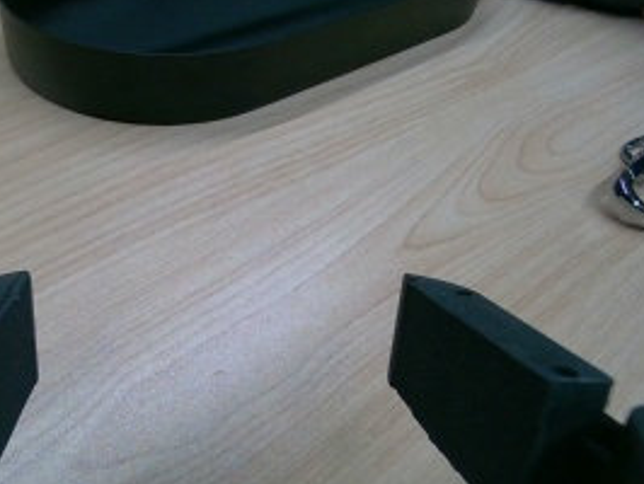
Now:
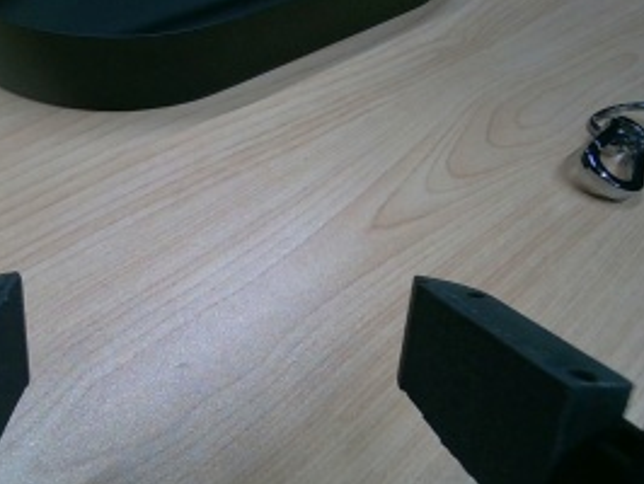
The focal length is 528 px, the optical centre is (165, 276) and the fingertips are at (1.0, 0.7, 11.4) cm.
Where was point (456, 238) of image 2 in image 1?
[486, 261]
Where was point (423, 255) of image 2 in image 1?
[454, 276]
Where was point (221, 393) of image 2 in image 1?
[256, 401]
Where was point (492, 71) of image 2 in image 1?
[525, 97]
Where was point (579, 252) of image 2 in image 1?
[610, 279]
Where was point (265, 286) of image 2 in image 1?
[298, 300]
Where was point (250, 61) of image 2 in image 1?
[285, 81]
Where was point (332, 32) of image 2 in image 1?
[367, 54]
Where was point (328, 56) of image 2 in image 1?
[362, 77]
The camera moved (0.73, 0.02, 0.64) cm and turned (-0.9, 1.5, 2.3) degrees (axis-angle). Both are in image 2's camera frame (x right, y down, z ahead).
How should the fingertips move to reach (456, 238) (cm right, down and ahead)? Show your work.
Match in image 1: (486, 261)
Lens distortion: small
Without the rotation = (486, 261) rotated by (0.9, -1.5, -2.3) degrees = (467, 241)
Parallax in x = 467 - 456 = 11 px
Pixels from centre = 467 - 165 = 302 px
Depth = (focal length * move right - pixels from centre * move ahead) / parallax = (528 * 0.73 - 302 * 0.64) / 11 = (385.44 - 193.28) / 11 = 192.16 / 11 = 17.5 cm
Right of the camera = (x - centre x) * depth / focal length = (456 - 165) * 17.5 / 528 = 9.6 cm
Down from the camera = (y - centre y) * depth / focal length = (238 - 276) * 17.5 / 528 = -1.3 cm
From the fingertips = (right, down, depth) - fingertips = (9.6, -1.3, 17.5) - (1.0, 0.7, 11.4) = (8.6, -2.0, 6.1) cm
Would closing now pinch that exact spot? no
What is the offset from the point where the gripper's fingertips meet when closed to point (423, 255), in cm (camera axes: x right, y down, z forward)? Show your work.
Match in image 1: (454, 276)
Lens distortion: small
Without the rotation = (454, 276) rotated by (0.9, -1.5, -2.3) degrees = (436, 257)
Parallax in x = 436 - 423 = 13 px
Pixels from centre = 436 - 165 = 271 px
Depth = (focal length * move right - pixels from centre * move ahead) / parallax = (528 * 0.73 - 271 * 0.64) / 13 = (385.44 - 173.44) / 13 = 212 / 13 = 16.3 cm
Right of the camera = (x - centre x) * depth / focal length = (423 - 165) * 16.3 / 528 = 8.0 cm
Down from the camera = (y - centre y) * depth / focal length = (255 - 276) * 16.3 / 528 = -0.6 cm
From the fingertips = (right, down, depth) - fingertips = (8.0, -0.6, 16.3) - (1.0, 0.7, 11.4) = (7.0, -1.3, 4.9) cm
Would closing now pinch that exact spot? no
